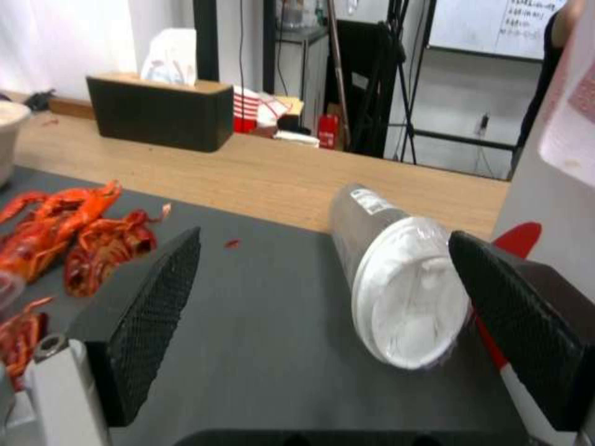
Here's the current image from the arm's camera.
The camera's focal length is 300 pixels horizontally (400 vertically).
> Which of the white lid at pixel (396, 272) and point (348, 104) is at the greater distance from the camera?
point (348, 104)
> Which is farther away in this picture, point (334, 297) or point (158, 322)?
point (334, 297)
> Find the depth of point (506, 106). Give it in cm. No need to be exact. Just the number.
212
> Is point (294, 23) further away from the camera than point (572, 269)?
yep
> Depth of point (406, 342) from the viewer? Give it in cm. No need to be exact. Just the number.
22
